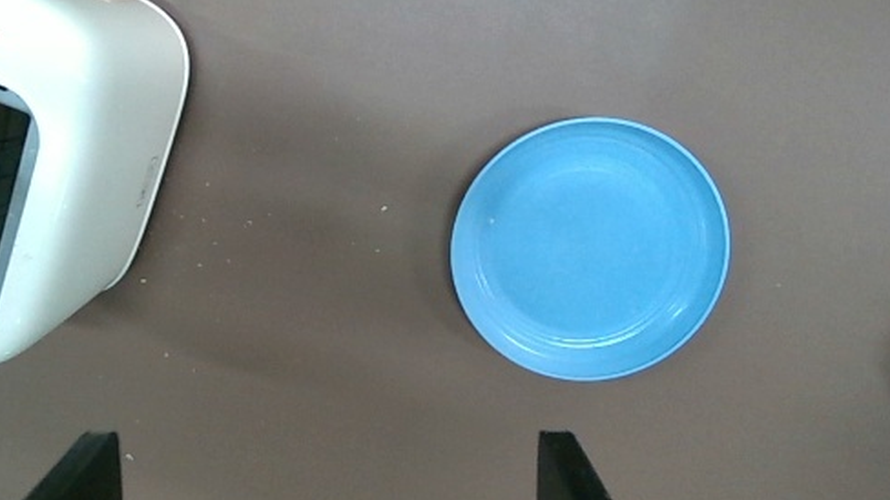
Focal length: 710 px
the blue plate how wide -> 20.0 cm
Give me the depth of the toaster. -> 36.4 cm
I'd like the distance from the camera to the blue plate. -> 52.8 cm
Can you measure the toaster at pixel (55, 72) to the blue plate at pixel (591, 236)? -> 37.9 cm
